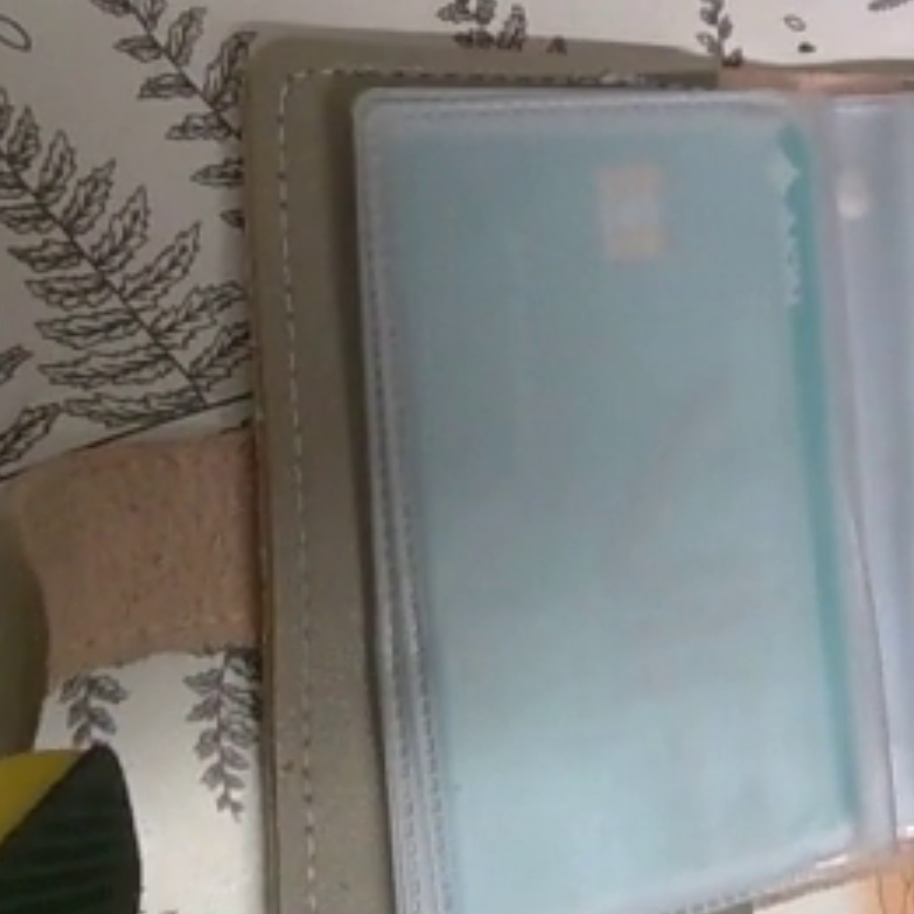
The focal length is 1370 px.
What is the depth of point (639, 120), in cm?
15.5
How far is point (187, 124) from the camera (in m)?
0.142
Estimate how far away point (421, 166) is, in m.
0.143
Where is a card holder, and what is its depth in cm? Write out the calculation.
Location: (810, 421)
Opposite edges: (796, 100), (814, 878)
Size in pixels = √((814 - 796)² + (878 - 100)²) = 778 px
Physical size ≈ 9.3 cm
Depth = focal length × physical size / size in pixels = 1370 × 9.3 / 778 = 16.4 cm
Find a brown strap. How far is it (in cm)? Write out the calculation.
Location: (134, 534)
Opposite edges: (19, 571), (254, 531)
Size in pixels = √((254 - 19)² + (571 - 531)²) = 238 px
Physical size ≈ 2.3 cm
Depth = focal length × physical size / size in pixels = 1370 × 2.3 / 238 = 13.2 cm
